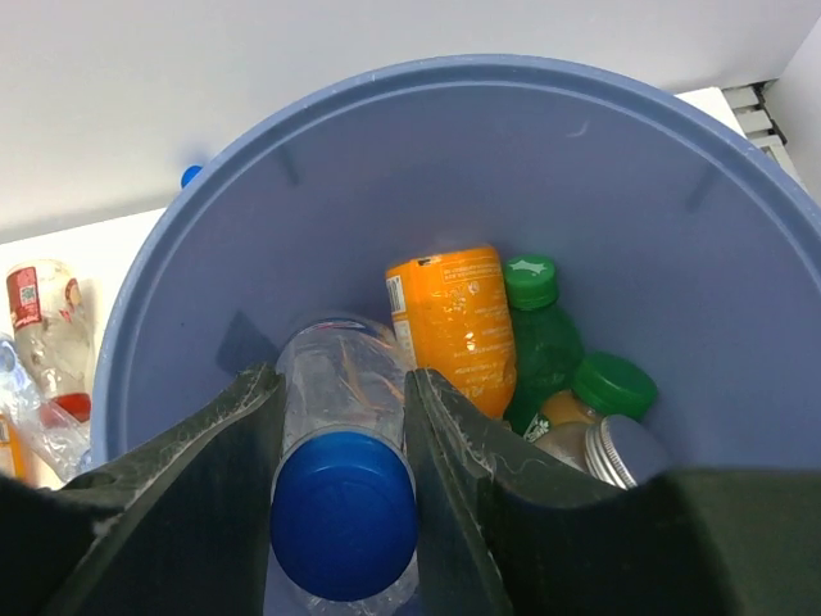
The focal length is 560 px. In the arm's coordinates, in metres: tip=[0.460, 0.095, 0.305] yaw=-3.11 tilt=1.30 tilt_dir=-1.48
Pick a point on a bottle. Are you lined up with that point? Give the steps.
Bottle: pixel (545, 333)
Going straight down, the gripper lands at: (424, 492)
Error right in the image ≈ 0.079 m
Error up in the image ≈ 0.067 m
Image right, in the arm's axes = (cos(yaw), sin(yaw)) = (cos(-3.11), sin(-3.11)) = (-1.000, -0.032)
Image up, in the arm's axes = (-sin(yaw), cos(yaw)) = (0.032, -1.000)
Move = error right × image right + error up × image up = 0.079 × (-1.000, -0.032) + 0.067 × (0.032, -1.000) = (-0.077, -0.070) m
Target = tip + move = (0.460, 0.095) + (-0.077, -0.070) = (0.383, 0.025) m
Distance to move = √((-0.077)² + (-0.070)²) = 0.104 m
Lined up (within 0.02 m)? 0.104 ≥ 0.02, so no
